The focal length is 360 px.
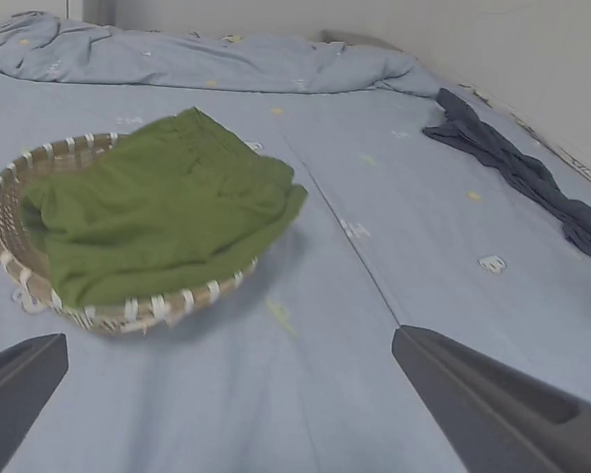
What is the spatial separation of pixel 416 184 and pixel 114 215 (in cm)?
54.9

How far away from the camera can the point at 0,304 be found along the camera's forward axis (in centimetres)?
27.0

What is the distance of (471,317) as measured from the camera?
17.15 inches

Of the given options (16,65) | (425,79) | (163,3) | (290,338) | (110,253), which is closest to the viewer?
(110,253)

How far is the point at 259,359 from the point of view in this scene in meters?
0.33

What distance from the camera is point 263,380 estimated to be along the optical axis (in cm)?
31.2

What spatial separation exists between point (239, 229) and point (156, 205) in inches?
3.07

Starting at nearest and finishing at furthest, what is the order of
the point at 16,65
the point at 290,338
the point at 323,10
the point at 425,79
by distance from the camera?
1. the point at 290,338
2. the point at 16,65
3. the point at 425,79
4. the point at 323,10

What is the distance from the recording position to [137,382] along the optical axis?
10.79 inches

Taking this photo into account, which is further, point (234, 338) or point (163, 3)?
point (163, 3)

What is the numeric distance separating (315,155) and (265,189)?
32.5 centimetres

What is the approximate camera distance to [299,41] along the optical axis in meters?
1.09

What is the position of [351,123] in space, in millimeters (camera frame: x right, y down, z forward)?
(136, -256, 810)

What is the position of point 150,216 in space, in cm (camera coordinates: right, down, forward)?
(-11.3, -1.3, 26.6)

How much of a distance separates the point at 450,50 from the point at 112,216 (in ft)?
5.45

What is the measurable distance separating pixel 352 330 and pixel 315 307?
1.77 inches

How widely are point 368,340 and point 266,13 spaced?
178.4cm

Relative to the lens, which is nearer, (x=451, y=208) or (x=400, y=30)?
(x=451, y=208)

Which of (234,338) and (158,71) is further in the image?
(158,71)

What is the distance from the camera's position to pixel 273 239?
333 millimetres

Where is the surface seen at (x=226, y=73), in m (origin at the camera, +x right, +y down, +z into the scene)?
(-0.165, -0.402, 0.813)

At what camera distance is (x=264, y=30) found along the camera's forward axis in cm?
169.0

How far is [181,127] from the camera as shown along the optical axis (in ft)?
1.25
